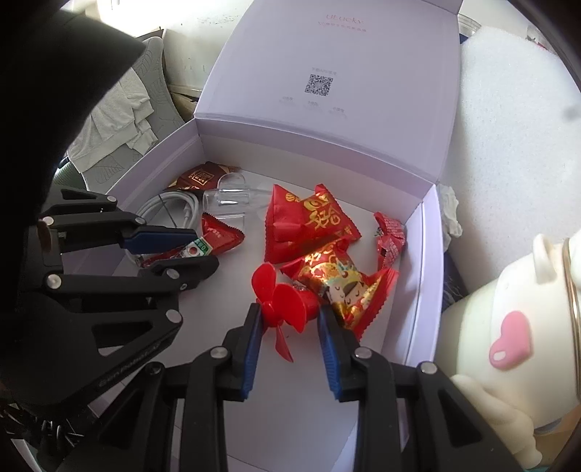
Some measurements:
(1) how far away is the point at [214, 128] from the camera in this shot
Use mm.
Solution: 178mm
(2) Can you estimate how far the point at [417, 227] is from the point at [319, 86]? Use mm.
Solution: 135mm
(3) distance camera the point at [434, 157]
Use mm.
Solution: 131mm
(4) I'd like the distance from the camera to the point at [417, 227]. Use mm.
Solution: 150mm
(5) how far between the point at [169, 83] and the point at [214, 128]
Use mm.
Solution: 963mm
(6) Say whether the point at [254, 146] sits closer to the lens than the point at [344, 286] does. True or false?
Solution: false
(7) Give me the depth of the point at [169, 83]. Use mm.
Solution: 698mm
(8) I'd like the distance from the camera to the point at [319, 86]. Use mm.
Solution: 140mm
